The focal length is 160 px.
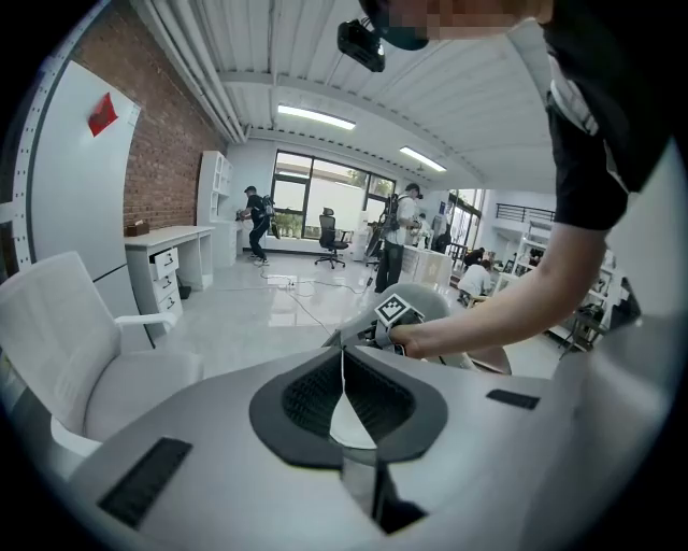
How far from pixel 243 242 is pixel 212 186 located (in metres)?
1.489

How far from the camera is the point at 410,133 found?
88.16 inches

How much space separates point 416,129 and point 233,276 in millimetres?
3690

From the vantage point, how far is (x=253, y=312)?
1485mm

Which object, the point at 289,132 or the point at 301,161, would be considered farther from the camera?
the point at 301,161

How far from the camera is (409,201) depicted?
5.971ft

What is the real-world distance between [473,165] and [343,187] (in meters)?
3.163

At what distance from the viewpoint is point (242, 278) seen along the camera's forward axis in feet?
7.047

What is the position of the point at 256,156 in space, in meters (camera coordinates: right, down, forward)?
(-1.908, -2.554, 2.929)

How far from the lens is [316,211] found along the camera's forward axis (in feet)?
13.134

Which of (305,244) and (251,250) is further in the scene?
(305,244)

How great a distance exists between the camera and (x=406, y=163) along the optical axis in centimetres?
358.6

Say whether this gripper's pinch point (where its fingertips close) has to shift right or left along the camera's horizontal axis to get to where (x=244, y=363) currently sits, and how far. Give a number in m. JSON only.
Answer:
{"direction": "left", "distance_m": 0.685}

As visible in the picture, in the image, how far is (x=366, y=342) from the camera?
0.345m

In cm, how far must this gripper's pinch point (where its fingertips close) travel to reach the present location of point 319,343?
131.7

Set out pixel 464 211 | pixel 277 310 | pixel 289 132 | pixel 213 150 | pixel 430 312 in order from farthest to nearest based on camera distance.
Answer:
pixel 464 211 > pixel 289 132 > pixel 213 150 > pixel 277 310 > pixel 430 312

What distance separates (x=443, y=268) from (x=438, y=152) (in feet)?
7.981

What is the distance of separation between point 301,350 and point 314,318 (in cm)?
45.5

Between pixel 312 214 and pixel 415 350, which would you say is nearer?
pixel 415 350

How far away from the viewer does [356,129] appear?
2.541m

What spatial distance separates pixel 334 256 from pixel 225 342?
2.921 meters

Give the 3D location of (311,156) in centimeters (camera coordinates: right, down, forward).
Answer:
(-75.4, -280.8, 346.2)

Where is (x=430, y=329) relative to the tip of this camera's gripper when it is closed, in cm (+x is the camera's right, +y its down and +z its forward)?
(16.4, 6.1, 17.2)

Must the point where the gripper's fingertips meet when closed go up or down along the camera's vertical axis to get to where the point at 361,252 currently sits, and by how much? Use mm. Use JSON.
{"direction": "up", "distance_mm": 537}

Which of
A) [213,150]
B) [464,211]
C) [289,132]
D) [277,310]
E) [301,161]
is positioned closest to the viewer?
[277,310]

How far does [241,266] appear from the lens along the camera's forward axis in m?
2.557

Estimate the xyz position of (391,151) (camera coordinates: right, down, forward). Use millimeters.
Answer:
(1150, -2768, 3160)
